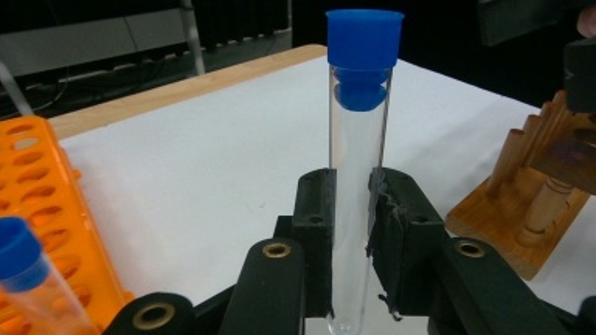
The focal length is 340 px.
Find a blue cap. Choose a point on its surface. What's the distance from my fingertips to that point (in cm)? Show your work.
Where the fingertips would meet: pixel (350, 209), depth: about 11.4 cm
Blue cap: pixel (363, 28), depth: about 5.8 cm
Forward = object depth - fingertip depth = 5.8 - 11.4 = -5.6 cm
Right of the fingertips: about -0.2 cm
Down from the fingertips: about -3.5 cm
Distance = sqrt(forward^2 + right^2 + down^2) = sqrt((-5.6)^2 + (-0.2)^2 + (-3.5)^2) = 6.6 cm
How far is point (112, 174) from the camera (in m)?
0.288
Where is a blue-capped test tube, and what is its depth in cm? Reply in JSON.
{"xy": [31, 283], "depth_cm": 10.2}
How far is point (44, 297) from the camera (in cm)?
10.9
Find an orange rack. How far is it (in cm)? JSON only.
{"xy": [36, 193], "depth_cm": 20.3}
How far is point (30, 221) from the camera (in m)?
0.184
